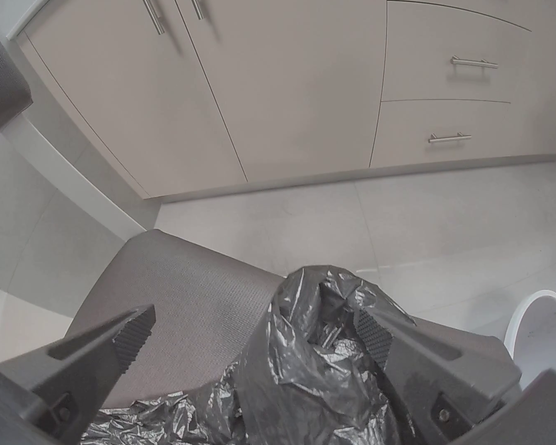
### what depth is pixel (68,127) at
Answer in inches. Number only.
14.7

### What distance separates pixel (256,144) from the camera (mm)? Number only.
537

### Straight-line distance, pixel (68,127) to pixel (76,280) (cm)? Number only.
41.6

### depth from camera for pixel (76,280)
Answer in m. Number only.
0.408

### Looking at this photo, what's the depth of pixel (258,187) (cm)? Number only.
77.8

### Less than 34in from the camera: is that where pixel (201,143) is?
Yes

